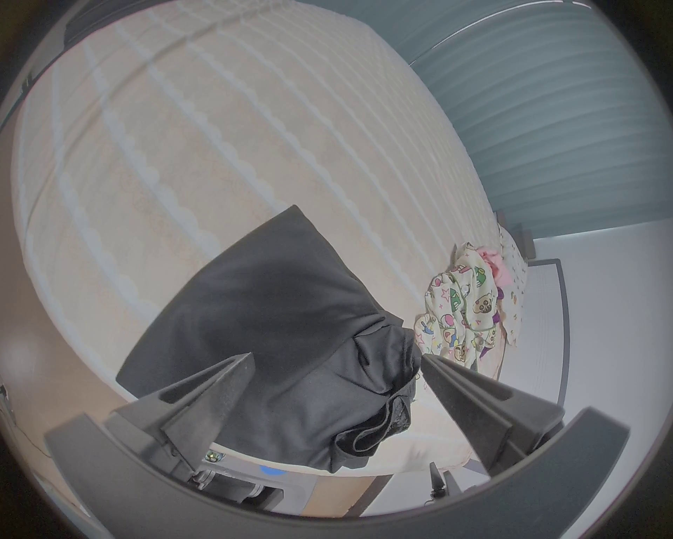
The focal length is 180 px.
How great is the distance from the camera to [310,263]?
17.7 centimetres

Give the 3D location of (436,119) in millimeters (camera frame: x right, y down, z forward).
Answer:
(421, -624, 562)

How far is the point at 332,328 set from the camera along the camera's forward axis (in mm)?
184

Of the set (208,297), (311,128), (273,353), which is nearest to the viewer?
(208,297)

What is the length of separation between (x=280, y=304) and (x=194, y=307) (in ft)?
0.235

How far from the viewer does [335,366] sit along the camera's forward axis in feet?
0.591

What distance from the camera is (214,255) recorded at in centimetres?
14.1

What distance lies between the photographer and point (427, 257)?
0.336 metres

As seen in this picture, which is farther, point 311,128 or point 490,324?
point 490,324

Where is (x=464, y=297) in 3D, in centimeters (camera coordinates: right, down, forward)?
(26.0, 5.6, 31.8)

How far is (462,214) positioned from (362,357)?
56.5 centimetres

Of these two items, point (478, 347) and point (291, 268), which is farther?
point (478, 347)

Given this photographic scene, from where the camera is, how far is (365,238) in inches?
9.57

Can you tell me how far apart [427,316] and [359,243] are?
190mm

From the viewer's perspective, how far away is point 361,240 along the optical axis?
0.238 m

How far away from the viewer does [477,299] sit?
0.327 meters

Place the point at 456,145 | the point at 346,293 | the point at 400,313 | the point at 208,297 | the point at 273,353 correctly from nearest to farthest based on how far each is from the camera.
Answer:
the point at 208,297 → the point at 273,353 → the point at 346,293 → the point at 400,313 → the point at 456,145

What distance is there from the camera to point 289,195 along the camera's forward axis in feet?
0.609

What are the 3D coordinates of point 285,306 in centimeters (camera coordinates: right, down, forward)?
(-4.5, 3.3, 16.0)

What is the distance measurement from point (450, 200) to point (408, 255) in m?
0.314

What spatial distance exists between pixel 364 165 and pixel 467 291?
0.313 meters

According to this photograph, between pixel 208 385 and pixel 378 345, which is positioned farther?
pixel 378 345

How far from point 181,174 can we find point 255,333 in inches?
6.31
